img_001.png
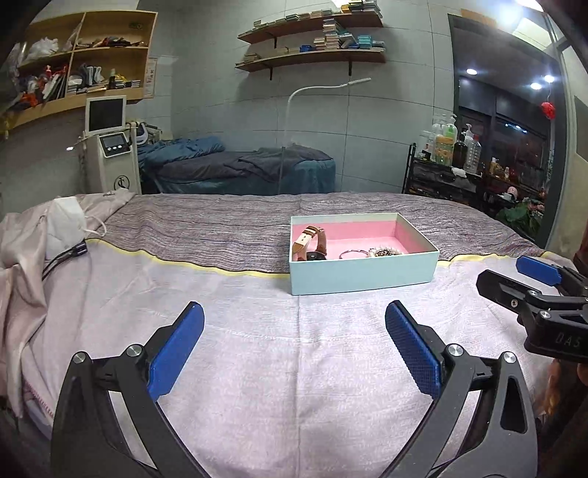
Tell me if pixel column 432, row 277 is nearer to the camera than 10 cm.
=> No
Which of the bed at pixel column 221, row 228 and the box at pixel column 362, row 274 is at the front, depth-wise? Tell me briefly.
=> Going with the box.
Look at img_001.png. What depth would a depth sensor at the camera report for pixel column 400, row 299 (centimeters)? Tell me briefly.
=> Approximately 24.9 cm.
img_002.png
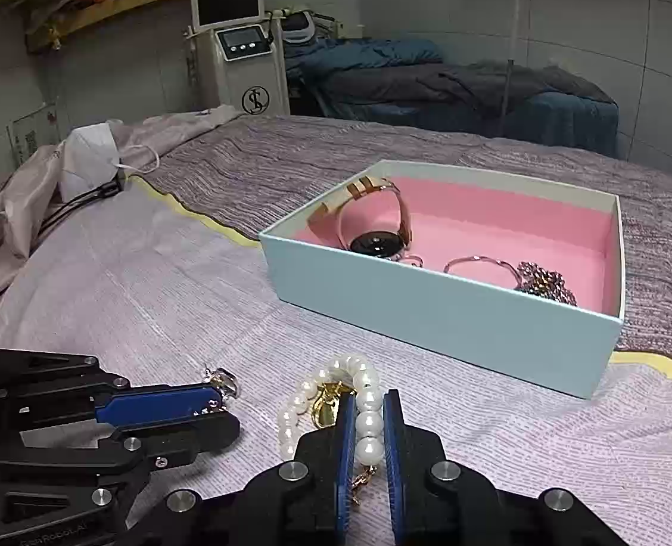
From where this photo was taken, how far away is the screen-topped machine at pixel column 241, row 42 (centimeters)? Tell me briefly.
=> Depth: 136.7 cm.
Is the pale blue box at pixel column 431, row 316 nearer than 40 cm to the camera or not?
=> Yes
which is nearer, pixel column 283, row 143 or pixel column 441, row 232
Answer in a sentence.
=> It's pixel column 441, row 232.
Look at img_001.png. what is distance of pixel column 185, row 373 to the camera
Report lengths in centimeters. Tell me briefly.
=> About 16.0 cm.
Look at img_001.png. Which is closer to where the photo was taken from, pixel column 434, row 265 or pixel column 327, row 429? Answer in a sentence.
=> Pixel column 327, row 429 is the nearer one.
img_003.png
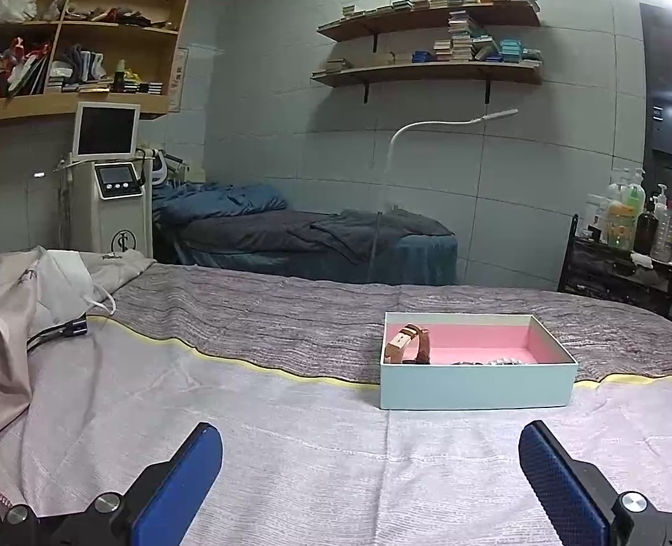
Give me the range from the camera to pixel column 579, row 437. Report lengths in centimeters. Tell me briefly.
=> 25.3 cm.
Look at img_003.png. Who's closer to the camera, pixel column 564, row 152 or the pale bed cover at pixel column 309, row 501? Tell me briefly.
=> Closer: the pale bed cover at pixel column 309, row 501
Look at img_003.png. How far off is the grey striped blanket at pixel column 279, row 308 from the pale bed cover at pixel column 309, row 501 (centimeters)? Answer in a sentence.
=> The distance is about 40.4 cm.
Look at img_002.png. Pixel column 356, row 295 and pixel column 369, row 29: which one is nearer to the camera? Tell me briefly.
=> pixel column 356, row 295
